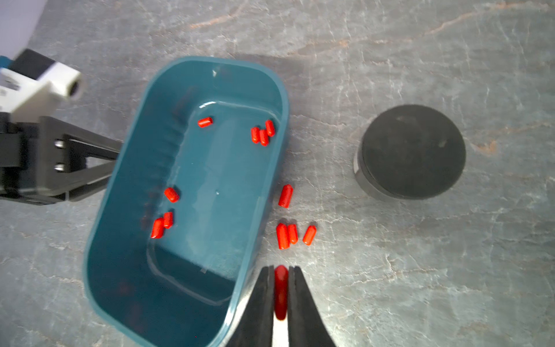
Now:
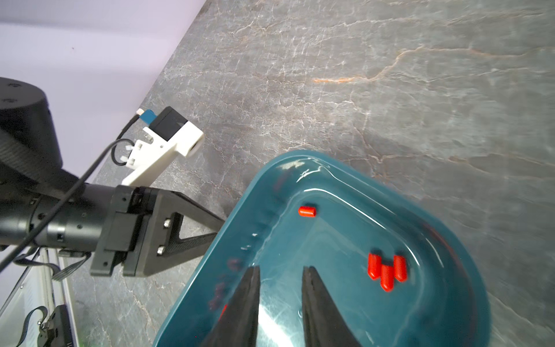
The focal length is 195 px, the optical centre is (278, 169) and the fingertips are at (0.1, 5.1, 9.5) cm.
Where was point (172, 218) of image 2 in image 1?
[65, 140]
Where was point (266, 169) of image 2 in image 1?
[152, 84]
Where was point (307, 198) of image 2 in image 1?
[203, 113]
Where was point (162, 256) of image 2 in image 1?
[64, 173]
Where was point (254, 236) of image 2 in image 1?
[166, 155]
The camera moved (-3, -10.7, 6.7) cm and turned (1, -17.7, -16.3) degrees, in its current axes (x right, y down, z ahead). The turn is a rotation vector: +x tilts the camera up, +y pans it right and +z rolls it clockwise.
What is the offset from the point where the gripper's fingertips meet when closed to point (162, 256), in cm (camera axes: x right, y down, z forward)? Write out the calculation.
Match in image 1: (64, 173)
Lens distortion: small
Without the rotation = (64, 173) rotated by (-1, 17.7, 16.3) degrees = (170, 136)
Parallax in y = 136 - 256 = -120 px
Pixels from centre = 136 - 169 = -33 px
Depth = (focal length · move down - pixels from centre · move ahead) / parallax = (195 · (-10.7) - (-33) · 6.7) / (-120) = (-2086.5 - (-221.1)) / (-120) = -1865.4 / (-120) = 15.5 cm
Right of the camera ≈ -9.2 cm
Down from the camera ≈ 6.6 cm
Offset = (right, down, depth) - fingertips = (-9.2, 6.6, 15.5) - (0.1, 5.1, 9.5) = (-9.3, 1.5, 6.0) cm
Between the fingers? no
